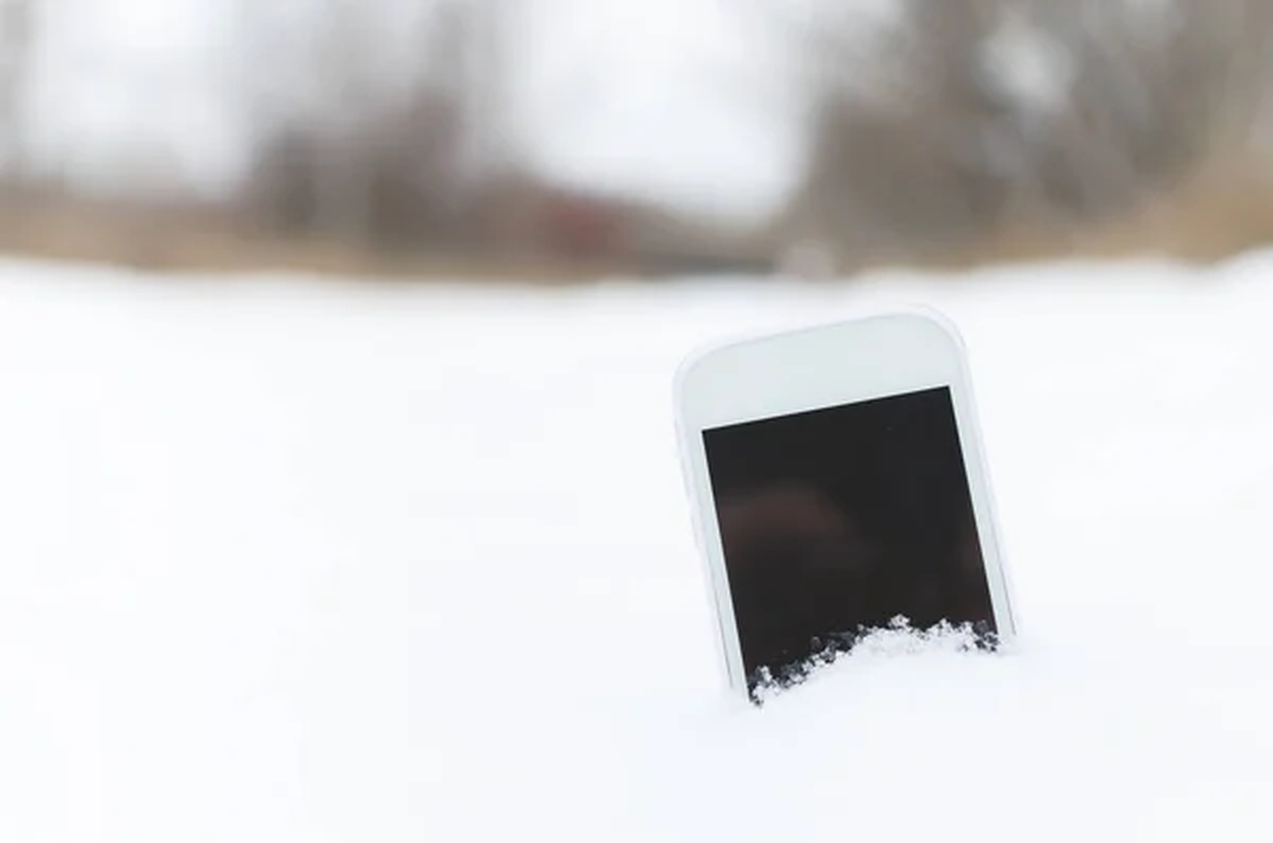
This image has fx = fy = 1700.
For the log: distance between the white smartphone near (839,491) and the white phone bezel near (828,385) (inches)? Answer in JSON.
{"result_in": 0.9}
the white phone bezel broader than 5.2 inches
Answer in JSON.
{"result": false}
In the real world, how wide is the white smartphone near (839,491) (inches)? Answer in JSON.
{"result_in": 2.3}
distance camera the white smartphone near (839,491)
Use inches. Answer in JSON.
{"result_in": 13.4}
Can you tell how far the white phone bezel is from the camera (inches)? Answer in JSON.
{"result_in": 13.5}
